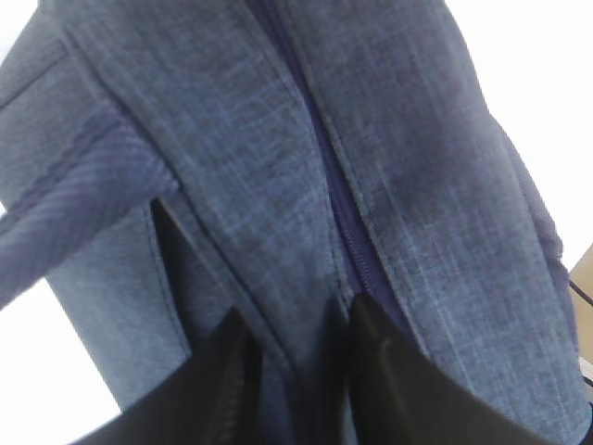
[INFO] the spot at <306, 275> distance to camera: 9.6cm
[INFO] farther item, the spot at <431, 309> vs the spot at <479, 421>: The spot at <431, 309>
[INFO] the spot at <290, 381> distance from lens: 9.3cm
